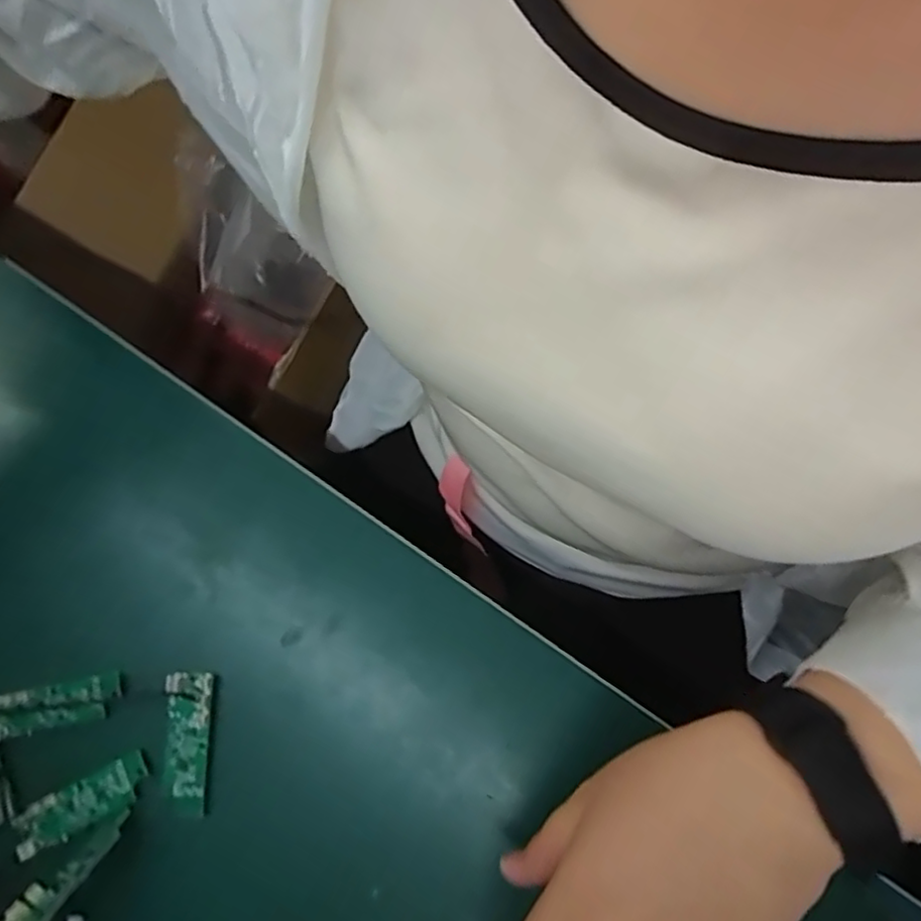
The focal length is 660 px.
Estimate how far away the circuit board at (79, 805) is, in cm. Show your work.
Opposite edges: (20, 836), (148, 771)
Physical size: about 7.3 cm
Size in the image = sqrt((148 - 20)^2 + (836 - 771)^2) = 144 px
Depth = focal length * physical size / size in the image = 660 * 7.3 / 144 = 33.5 cm
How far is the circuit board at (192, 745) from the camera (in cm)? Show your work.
Opposite edges: (190, 672), (186, 817)
Physical size: about 7.5 cm
Size in the image = sqrt((190 - 186)^2 + (817 - 672)^2) = 145 px
Depth = focal length * physical size / size in the image = 660 * 7.5 / 145 = 34.1 cm
